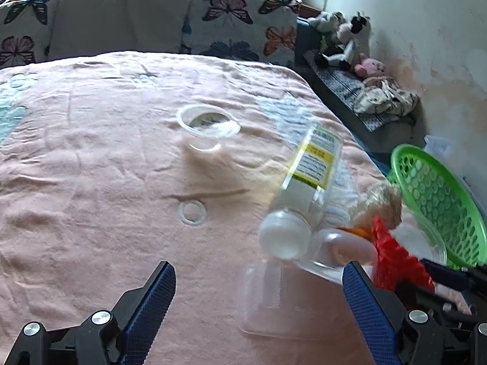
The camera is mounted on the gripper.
To bring the green perforated basket located at <430, 189> to the middle of the view, should the image content be dragged left or right? Return JSON.
Answer:
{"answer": "left"}
After a vertical flip of this frame, where would the green perforated basket located at <430, 189> appear: left or right? Return JSON.
Answer:
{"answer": "right"}
